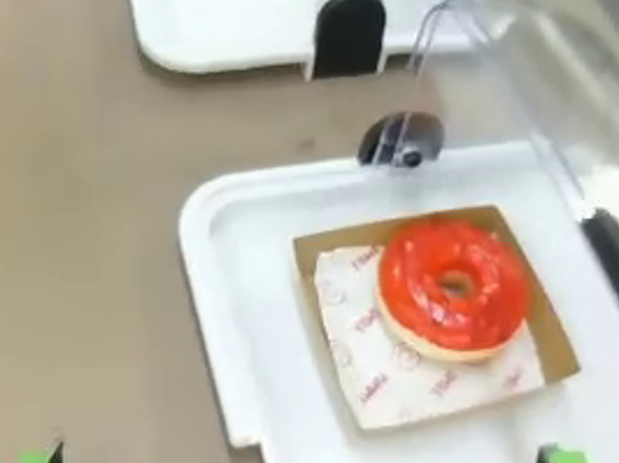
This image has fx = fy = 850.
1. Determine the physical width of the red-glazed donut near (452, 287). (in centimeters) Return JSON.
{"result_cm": 9.2}
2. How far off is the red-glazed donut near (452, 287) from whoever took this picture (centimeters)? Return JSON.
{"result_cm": 49.9}
